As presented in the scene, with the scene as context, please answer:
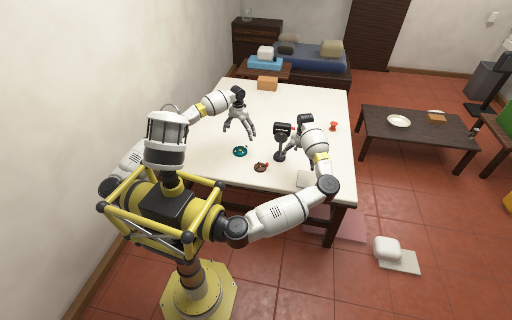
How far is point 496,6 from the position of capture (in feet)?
13.900

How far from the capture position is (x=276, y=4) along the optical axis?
15.972 feet

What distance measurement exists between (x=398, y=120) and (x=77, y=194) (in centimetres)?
335.5

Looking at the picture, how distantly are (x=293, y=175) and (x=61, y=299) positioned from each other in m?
1.885

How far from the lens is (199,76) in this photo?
11.823ft

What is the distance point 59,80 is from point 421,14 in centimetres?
548.4

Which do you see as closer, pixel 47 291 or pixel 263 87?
pixel 47 291

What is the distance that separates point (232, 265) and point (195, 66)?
255.3 centimetres

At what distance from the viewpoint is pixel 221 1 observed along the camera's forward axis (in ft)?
13.134

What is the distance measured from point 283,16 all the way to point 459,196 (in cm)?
422.1

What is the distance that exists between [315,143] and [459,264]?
1.977 m

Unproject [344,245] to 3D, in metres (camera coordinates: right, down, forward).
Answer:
(0.822, 0.794, 2.375)

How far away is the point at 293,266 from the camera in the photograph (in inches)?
87.50

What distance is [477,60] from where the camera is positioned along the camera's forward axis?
480.9cm

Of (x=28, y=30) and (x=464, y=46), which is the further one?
(x=464, y=46)

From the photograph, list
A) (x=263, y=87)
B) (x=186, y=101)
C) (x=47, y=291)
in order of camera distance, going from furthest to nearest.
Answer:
(x=186, y=101)
(x=263, y=87)
(x=47, y=291)

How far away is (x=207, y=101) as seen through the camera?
5.308 feet

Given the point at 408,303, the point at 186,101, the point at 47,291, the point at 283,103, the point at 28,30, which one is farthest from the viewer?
the point at 186,101

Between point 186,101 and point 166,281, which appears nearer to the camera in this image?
point 166,281

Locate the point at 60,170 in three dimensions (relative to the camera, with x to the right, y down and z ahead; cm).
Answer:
(-126.3, 6.8, 165.1)

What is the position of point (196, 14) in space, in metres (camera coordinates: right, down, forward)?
(-0.750, -1.834, 3.222)

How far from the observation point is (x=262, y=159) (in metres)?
2.070

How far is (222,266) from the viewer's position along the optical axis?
7.107 ft
